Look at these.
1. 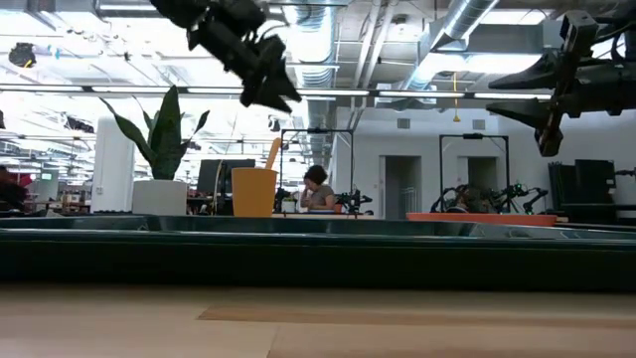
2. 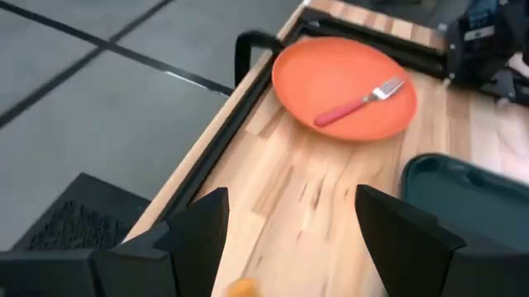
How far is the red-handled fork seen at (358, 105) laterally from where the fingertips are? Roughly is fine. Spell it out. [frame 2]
right fifteen centimetres
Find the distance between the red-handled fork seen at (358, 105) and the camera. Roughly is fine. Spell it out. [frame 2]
forty-seven centimetres
